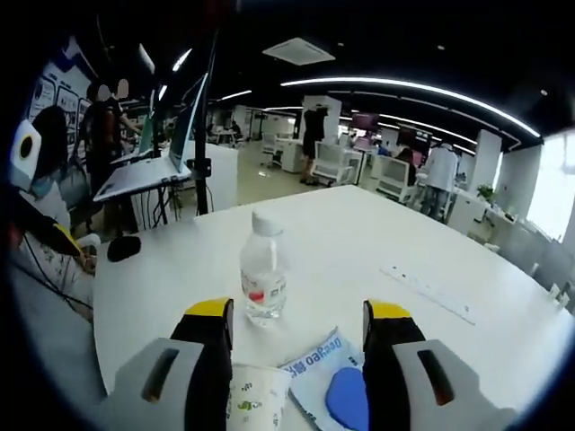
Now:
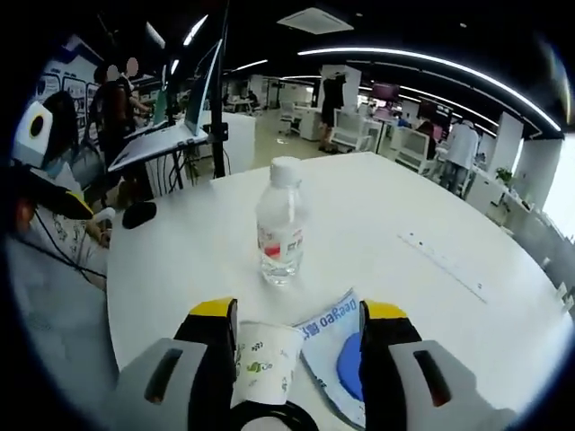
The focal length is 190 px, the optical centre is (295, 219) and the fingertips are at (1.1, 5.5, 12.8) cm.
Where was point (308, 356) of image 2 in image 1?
[297, 393]
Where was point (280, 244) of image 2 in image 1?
[264, 291]
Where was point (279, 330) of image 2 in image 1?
[267, 372]
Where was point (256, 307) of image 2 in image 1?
[244, 349]
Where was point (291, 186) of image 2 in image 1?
[272, 235]
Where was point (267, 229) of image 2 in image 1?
[251, 277]
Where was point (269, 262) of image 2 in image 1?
[254, 306]
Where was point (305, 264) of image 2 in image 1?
[288, 306]
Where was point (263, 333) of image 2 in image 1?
[252, 375]
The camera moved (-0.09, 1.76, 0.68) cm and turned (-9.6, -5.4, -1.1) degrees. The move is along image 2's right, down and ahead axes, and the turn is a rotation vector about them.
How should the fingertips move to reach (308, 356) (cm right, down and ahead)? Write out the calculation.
Same point in image 1: (297, 393)
Lens distortion: too large to triangulate
Depth by eye ≈ 17.3 cm
Right of the camera ≈ 1.5 cm
Down from the camera ≈ 15.6 cm
From the fingertips = (right, down, depth) - fingertips = (1.5, 15.6, 17.3) - (1.1, 5.5, 12.8) = (0.4, 10.1, 4.5) cm
Between the fingers? no
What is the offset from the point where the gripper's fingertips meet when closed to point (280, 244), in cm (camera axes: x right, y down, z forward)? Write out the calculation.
Same point in image 1: (264, 291)
Lens distortion: too large to triangulate
Depth by eye ≈ 20.6 cm
Right of the camera = (x - centre x) · depth / focal length = (280 - 295) · 20.6 / 190 = -1.6 cm
Down from the camera = (y - centre y) · depth / focal length = (244 - 219) · 20.6 / 190 = 2.7 cm
From the fingertips = (right, down, depth) - fingertips = (-1.6, 2.7, 20.6) - (1.1, 5.5, 12.8) = (-2.7, -2.8, 7.8) cm
Between the fingers? no
